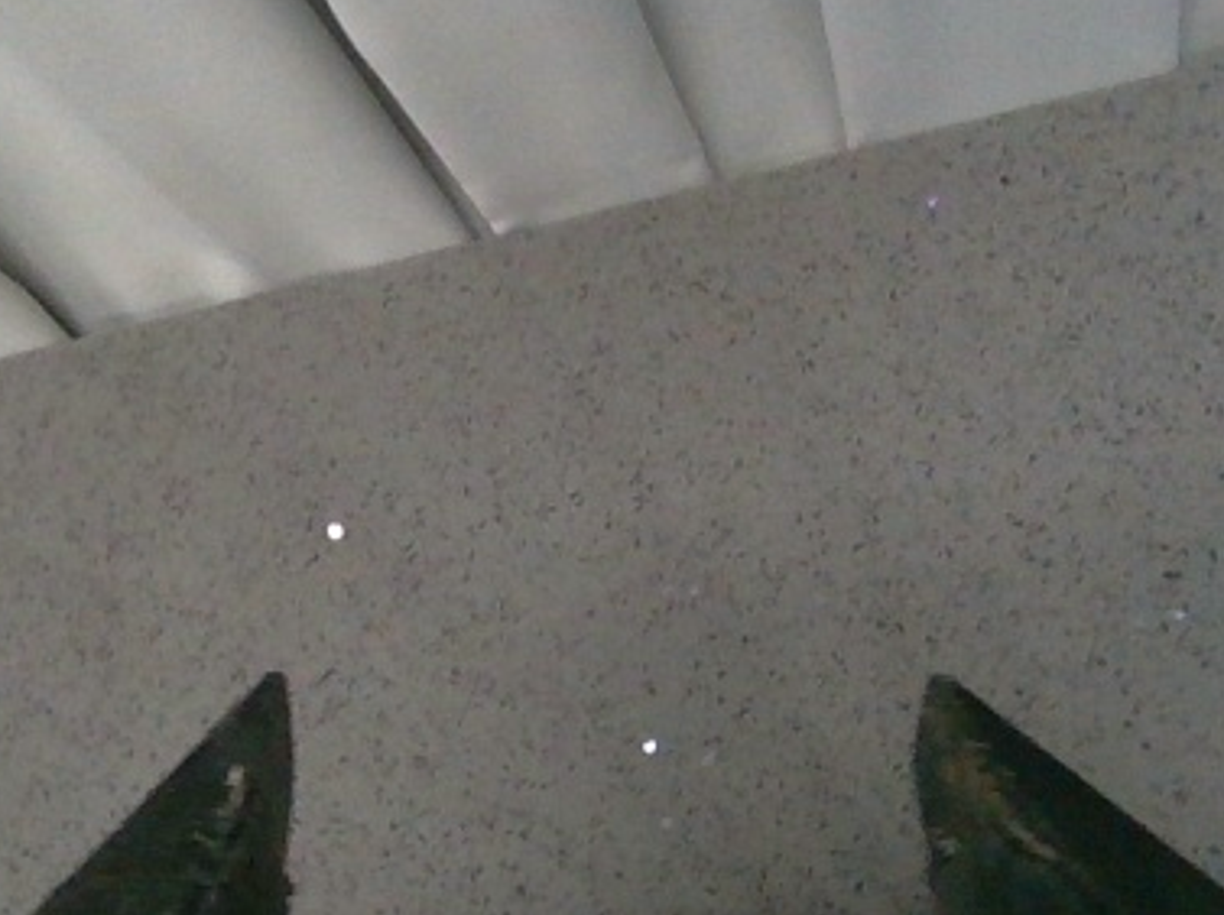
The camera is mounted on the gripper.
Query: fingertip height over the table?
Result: about 0.244 meters
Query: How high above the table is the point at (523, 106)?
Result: about 0.065 meters
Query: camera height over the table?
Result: about 0.337 meters
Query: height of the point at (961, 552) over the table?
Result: about 0.000 meters
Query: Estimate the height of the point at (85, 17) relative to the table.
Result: about 0.141 meters
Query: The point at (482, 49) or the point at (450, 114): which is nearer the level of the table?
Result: the point at (450, 114)
